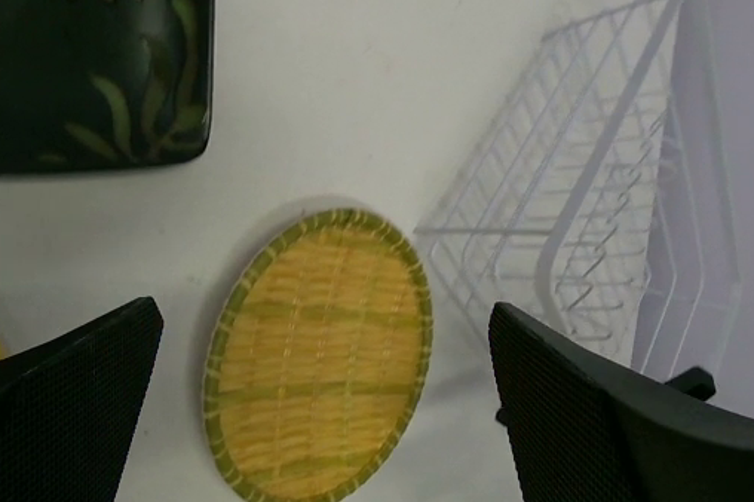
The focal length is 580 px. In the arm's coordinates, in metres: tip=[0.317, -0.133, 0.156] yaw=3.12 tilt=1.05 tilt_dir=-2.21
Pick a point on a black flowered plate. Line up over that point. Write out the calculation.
Black flowered plate: pixel (40, 5)
Where the gripper would land: (96, 256)
Offset right in the picture ≈ -0.023 m
Offset up in the picture ≈ 0.099 m
Picture right, in the arm's axes = (cos(yaw), sin(yaw)) = (cos(3.12), sin(3.12)) = (-1.000, 0.022)
Picture up, in the arm's axes = (-sin(yaw), cos(yaw)) = (-0.022, -1.000)
Move = offset right * picture right + offset up * picture up = -0.023 * (-1.000, 0.022) + 0.099 * (-0.022, -1.000) = (0.021, -0.100) m
Target = tip + move = (0.317, -0.133) + (0.021, -0.100) = (0.338, -0.233) m
Length of the move = sqrt(0.021^2 + (-0.100)^2) = 0.102 m
Lined up to begin with (within 0.02 m)? 0.102 >= 0.02, so no
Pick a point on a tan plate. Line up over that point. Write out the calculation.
Tan plate: pixel (318, 361)
Where the gripper would land: (96, 256)
Offset right in the picture ≈ 0.124 m
Offset up in the picture ≈ -0.071 m
Picture right, in the arm's axes = (cos(yaw), sin(yaw)) = (cos(3.12), sin(3.12)) = (-1.000, 0.022)
Picture up, in the arm's axes = (-sin(yaw), cos(yaw)) = (-0.022, -1.000)
Move = offset right * picture right + offset up * picture up = 0.124 * (-1.000, 0.022) + (-0.071) * (-0.022, -1.000) = (-0.122, 0.074) m
Target = tip + move = (0.317, -0.133) + (-0.122, 0.074) = (0.195, -0.059) m
Length of the move = sqrt((-0.122)^2 + 0.074^2) = 0.143 m
Lined up to begin with (within 0.02 m)? 0.143 >= 0.02, so no
